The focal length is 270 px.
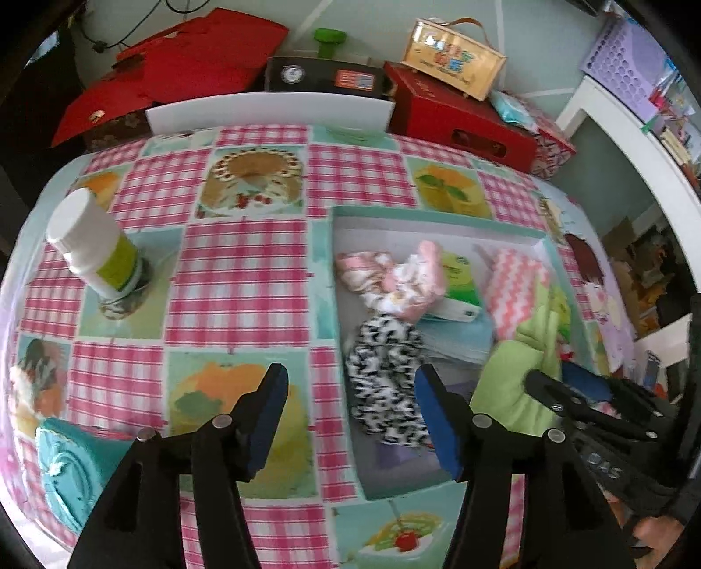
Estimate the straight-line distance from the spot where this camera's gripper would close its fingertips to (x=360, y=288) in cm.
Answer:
8.6

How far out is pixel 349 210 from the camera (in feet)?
0.748

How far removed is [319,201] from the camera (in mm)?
261

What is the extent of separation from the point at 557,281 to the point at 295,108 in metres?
0.438

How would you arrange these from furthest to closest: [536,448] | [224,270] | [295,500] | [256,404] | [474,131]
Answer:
1. [474,131]
2. [224,270]
3. [295,500]
4. [256,404]
5. [536,448]

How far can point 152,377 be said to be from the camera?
167 millimetres

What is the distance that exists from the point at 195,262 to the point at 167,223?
66 millimetres

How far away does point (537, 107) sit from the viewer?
0.499 metres

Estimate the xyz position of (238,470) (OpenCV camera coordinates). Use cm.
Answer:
(-3.3, 5.0, 6.3)

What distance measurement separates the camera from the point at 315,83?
0.295 metres

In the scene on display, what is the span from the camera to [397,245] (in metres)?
0.251

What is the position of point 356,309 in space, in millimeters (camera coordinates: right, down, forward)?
(6, 6, 214)

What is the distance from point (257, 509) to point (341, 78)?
51.1cm

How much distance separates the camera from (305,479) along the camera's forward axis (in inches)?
6.40

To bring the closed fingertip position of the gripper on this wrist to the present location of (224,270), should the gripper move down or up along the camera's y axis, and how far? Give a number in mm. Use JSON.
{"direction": "up", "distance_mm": 62}

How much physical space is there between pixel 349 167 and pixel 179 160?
0.214m

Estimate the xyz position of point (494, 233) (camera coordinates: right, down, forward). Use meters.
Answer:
(0.170, -0.079, 0.276)

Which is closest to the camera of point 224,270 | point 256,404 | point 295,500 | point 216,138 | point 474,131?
point 256,404

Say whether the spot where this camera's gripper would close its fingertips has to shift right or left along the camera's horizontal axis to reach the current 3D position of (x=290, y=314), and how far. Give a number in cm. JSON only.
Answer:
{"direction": "left", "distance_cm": 4.6}

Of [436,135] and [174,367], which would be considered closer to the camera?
[174,367]

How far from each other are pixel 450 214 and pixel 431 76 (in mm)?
468

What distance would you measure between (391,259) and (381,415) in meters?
0.115

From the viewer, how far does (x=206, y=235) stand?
8.85 inches

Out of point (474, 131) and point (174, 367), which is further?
point (474, 131)

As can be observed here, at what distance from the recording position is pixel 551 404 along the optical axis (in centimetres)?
12.5

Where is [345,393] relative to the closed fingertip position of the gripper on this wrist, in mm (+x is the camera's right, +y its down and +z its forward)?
(-3, 25, 38)

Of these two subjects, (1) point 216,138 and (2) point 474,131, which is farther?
(2) point 474,131
